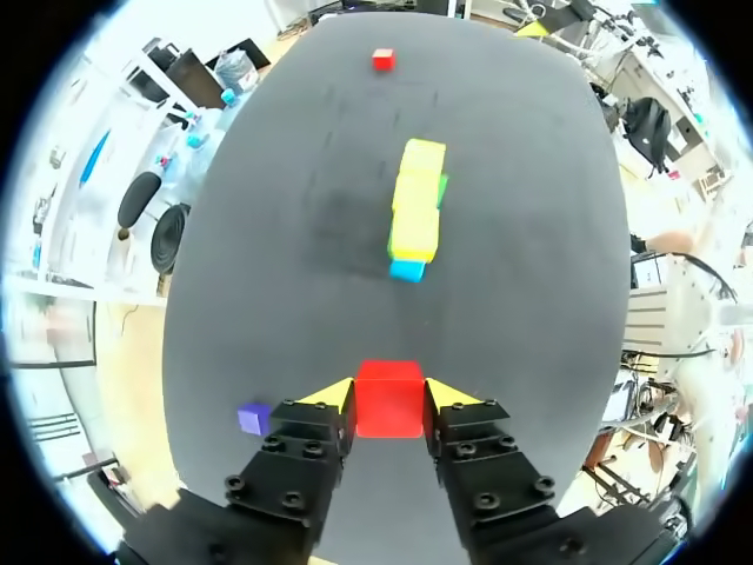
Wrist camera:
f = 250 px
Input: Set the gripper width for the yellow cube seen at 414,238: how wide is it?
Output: Around 3.3 centimetres across.
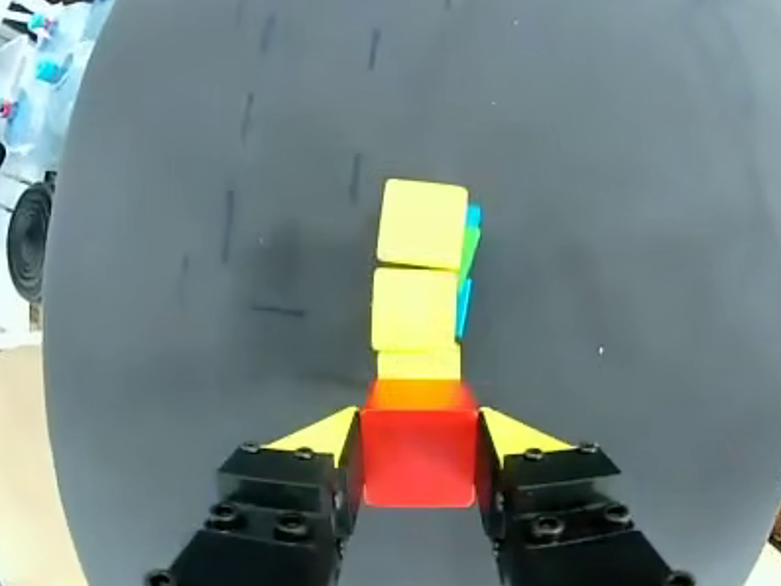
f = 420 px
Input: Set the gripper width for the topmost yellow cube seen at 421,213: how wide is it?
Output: Around 3.1 centimetres across.
